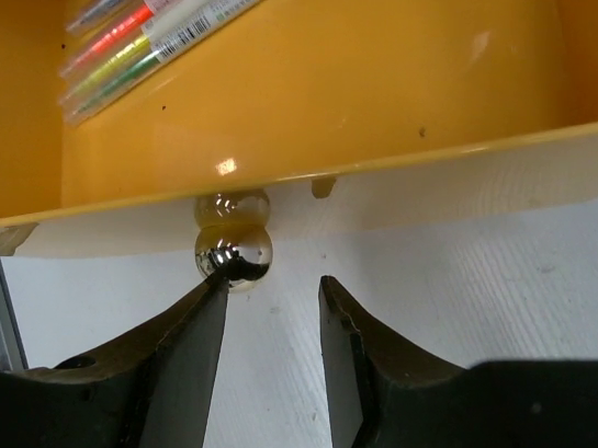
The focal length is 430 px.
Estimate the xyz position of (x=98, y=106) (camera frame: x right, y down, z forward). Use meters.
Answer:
(-0.090, -0.053, 0.192)

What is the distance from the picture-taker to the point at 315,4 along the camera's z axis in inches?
6.59

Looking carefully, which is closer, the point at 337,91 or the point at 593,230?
the point at 337,91

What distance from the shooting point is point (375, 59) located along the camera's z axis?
0.158 m

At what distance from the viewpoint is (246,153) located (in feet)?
0.552

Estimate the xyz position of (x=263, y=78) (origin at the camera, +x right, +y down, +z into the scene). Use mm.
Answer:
(-14, -58, 171)

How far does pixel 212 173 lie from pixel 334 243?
10.5 centimetres

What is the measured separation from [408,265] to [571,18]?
0.142 m

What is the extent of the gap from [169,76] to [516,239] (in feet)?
0.622

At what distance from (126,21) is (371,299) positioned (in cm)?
18.6

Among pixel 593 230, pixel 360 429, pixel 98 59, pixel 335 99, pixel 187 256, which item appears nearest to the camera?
pixel 360 429

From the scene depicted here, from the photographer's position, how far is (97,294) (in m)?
0.306

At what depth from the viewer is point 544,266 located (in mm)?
222

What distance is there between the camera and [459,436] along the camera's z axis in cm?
3.9

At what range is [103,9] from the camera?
192 millimetres

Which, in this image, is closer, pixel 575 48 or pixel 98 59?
pixel 575 48

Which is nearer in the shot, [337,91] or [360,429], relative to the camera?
[360,429]

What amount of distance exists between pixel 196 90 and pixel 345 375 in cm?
13.9

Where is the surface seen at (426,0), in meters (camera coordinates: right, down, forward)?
(0.045, -0.079, 0.154)

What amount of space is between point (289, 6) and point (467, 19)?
67mm

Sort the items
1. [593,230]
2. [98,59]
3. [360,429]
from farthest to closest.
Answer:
[593,230]
[98,59]
[360,429]

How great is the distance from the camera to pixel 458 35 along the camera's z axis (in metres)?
0.150

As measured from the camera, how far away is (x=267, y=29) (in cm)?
17.3
